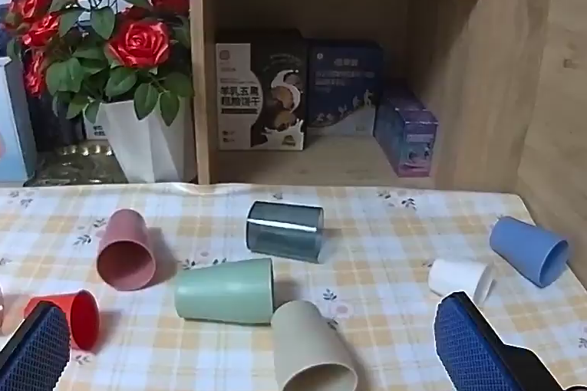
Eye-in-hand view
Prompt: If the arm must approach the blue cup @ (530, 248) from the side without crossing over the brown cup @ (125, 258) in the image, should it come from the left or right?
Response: right

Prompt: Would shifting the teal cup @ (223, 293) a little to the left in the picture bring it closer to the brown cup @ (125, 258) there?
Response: yes

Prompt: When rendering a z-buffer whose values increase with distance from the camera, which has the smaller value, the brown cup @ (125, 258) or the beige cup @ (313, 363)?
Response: the beige cup

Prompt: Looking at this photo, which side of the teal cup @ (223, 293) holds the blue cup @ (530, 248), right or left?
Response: right

